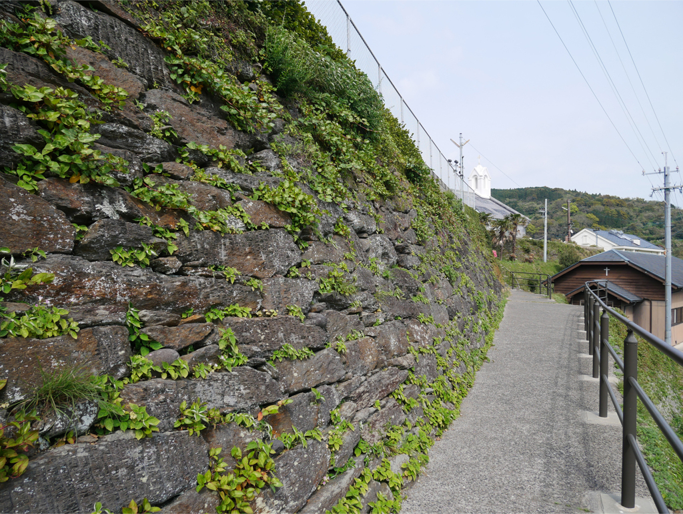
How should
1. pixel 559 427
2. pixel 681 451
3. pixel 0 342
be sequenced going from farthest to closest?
pixel 559 427 > pixel 0 342 > pixel 681 451

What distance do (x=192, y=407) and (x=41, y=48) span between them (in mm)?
2592

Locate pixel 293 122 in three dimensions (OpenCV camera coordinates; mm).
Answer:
(-619, -1746, 4844)

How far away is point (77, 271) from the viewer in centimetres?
221

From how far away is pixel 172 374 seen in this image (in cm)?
237

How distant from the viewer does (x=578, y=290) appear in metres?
23.3

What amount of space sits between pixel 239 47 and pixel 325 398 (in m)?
4.15

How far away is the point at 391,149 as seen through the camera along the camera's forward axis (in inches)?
305

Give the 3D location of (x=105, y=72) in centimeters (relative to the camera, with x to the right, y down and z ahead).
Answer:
(-186, -145, 294)

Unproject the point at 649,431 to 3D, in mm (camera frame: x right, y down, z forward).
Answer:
(3163, 1792, 3832)

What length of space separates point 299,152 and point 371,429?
128 inches

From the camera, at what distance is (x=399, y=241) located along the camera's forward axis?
246 inches

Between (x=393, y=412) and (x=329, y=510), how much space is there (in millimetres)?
1498

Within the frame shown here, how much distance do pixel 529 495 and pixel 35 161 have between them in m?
4.42

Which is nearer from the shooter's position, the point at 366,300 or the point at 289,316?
the point at 289,316

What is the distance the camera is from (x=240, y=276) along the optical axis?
312 cm

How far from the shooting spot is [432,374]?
527 cm

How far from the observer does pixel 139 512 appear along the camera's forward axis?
75.2 inches

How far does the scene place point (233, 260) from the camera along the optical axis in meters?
3.13

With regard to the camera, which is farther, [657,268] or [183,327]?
[657,268]

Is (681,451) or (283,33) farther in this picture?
(283,33)

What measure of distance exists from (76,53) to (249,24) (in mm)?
2626

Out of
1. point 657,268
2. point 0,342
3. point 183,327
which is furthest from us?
point 657,268
